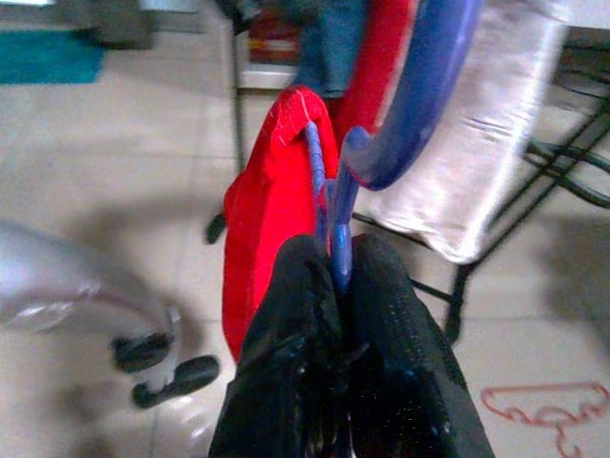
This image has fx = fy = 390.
- estimated depth of the spot at 141,315: 20.4 inches
- viewer distance to the spot at 50,314: 15.4 inches
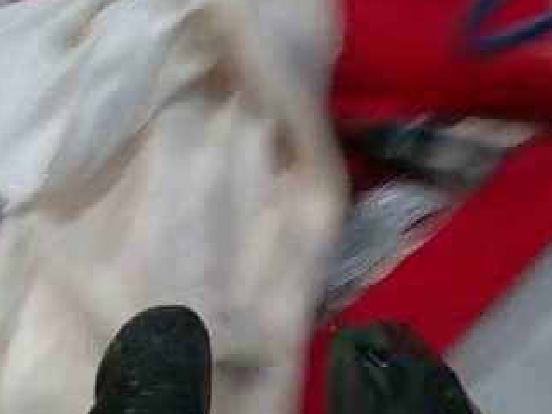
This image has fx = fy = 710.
- estimated depth of the spot at 444,366: 3.2 inches
- viewer distance to the spot at 461,161: 8.7 inches
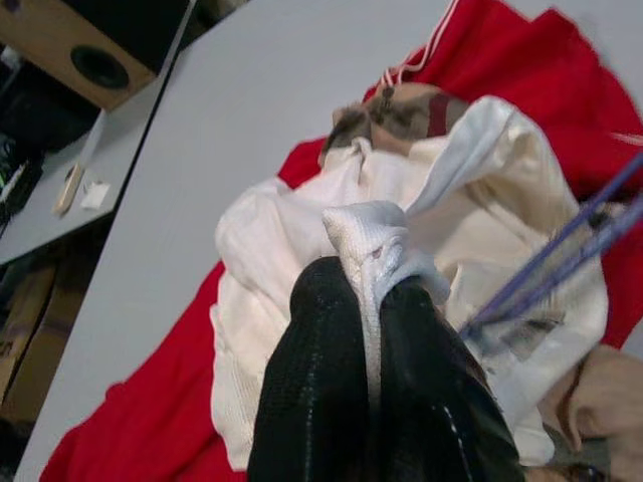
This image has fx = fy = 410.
- estimated depth of the spot at 361,232: 3.0 inches
- viewer distance to the spot at 387,126: 12.9 inches
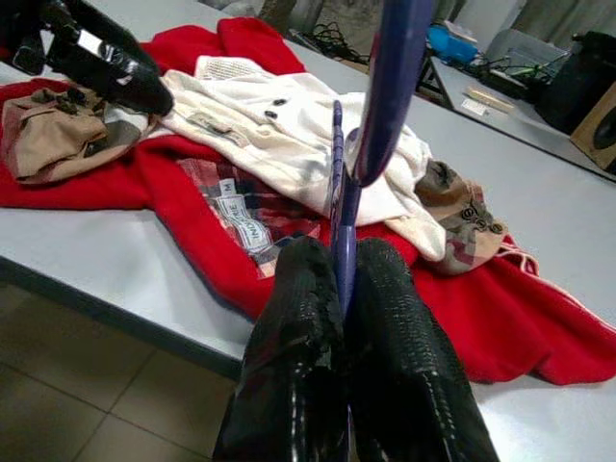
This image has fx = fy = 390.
- estimated depth of the spot at 34,235: 7.5 inches
- viewer distance to the spot at 590,345: 10.3 inches
